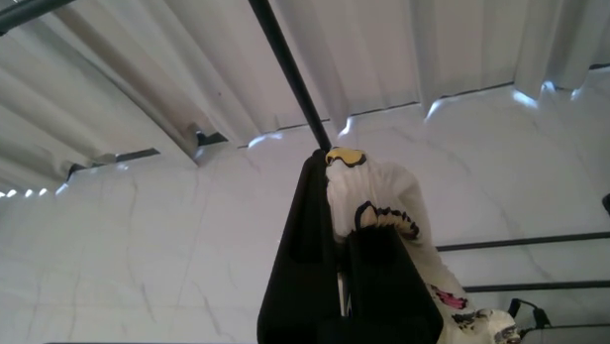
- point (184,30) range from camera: 1.19 m.
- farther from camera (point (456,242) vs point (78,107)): Point (78,107).
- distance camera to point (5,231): 2.08 m.
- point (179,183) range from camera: 1.76 m.
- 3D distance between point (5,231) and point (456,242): 2.69 m.
